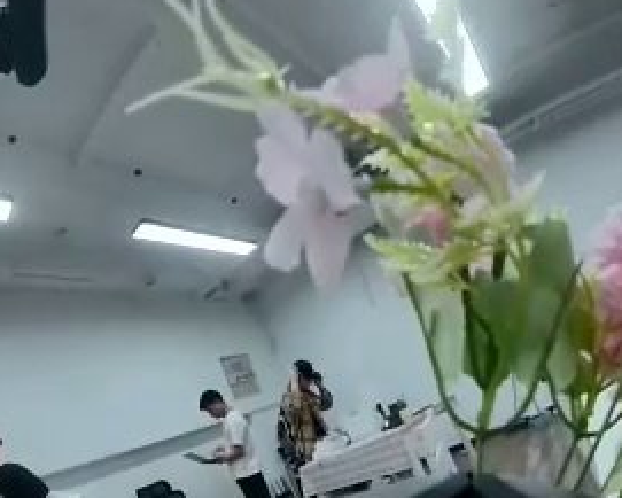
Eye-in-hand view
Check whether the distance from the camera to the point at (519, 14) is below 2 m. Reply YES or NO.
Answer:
NO
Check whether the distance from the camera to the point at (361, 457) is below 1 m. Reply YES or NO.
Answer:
NO
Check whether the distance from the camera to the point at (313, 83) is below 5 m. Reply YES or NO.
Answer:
YES
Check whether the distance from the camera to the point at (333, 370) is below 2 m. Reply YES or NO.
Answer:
NO
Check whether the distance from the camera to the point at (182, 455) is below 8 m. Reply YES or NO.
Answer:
YES
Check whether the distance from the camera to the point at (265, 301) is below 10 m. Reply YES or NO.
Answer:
YES
